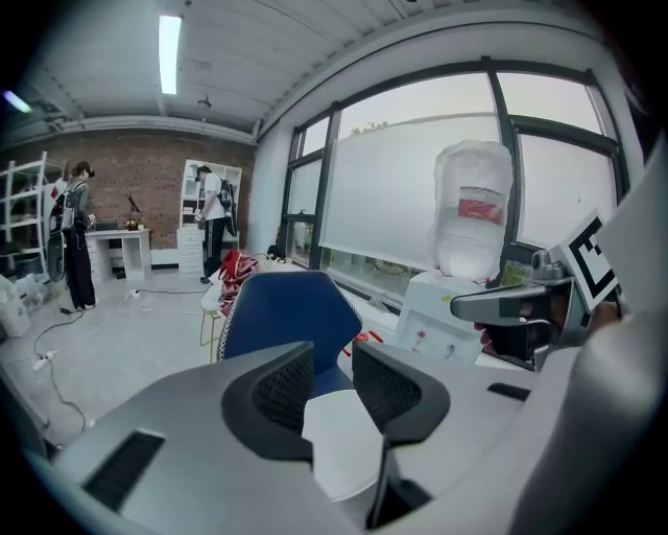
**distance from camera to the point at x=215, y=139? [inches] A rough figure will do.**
82 inches.

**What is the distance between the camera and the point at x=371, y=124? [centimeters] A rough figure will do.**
134 centimeters.

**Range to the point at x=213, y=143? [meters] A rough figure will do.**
2.08 meters.

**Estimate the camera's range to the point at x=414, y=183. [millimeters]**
1119 millimeters.

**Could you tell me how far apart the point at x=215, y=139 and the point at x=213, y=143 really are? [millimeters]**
95 millimeters.

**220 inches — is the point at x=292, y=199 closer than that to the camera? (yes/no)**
Yes.

